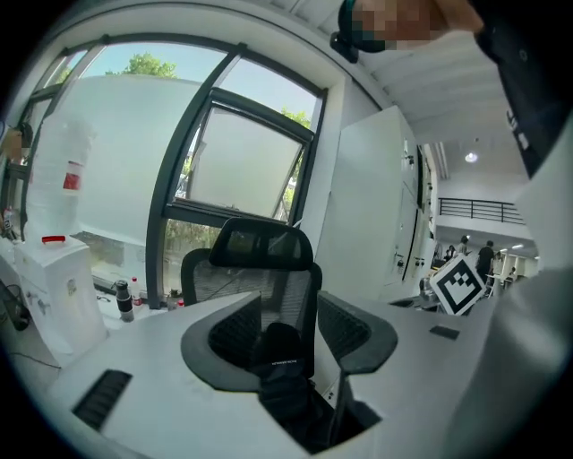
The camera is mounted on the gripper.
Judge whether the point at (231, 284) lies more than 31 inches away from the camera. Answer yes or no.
no

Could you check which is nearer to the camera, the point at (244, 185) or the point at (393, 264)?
the point at (393, 264)

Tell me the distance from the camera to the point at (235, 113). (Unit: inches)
31 inches

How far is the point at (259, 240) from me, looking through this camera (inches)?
18 inches

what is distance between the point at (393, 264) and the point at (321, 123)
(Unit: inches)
48 inches

